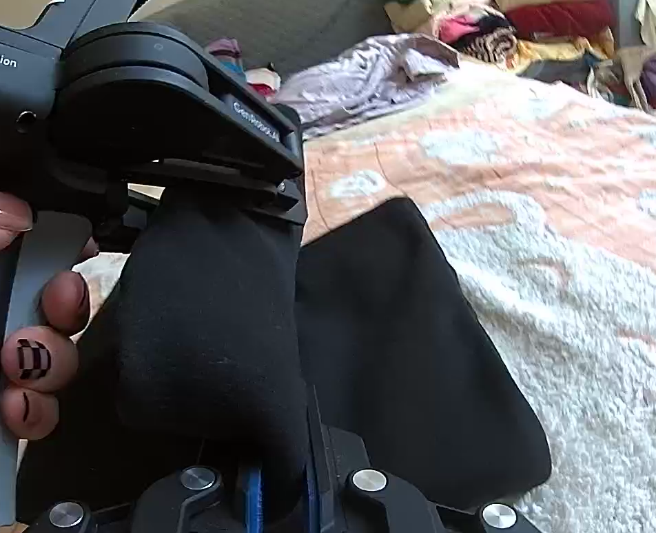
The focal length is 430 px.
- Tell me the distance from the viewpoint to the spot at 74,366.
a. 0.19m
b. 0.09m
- b.
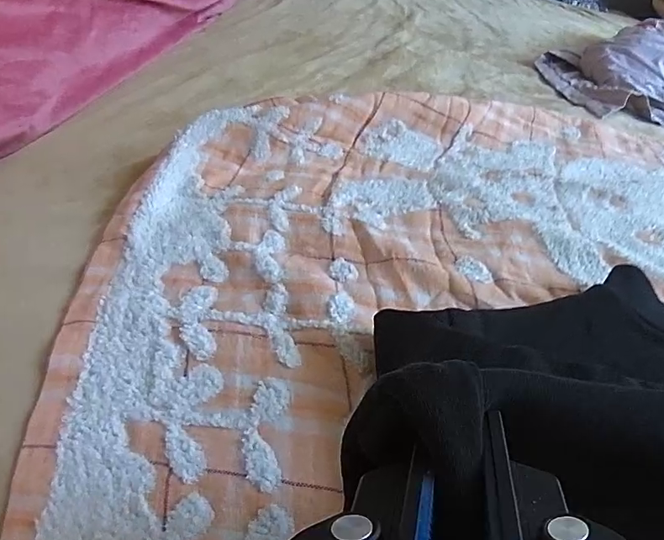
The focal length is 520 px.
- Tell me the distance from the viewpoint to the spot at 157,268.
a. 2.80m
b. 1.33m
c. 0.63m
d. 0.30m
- d.
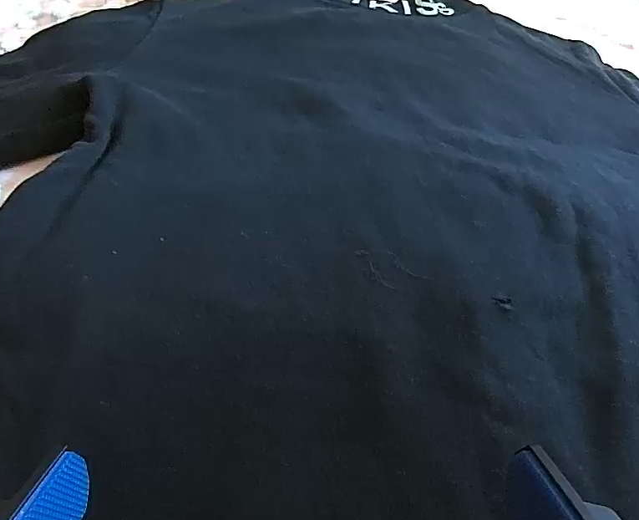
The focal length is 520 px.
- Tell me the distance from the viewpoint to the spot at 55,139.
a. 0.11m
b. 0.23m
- b.
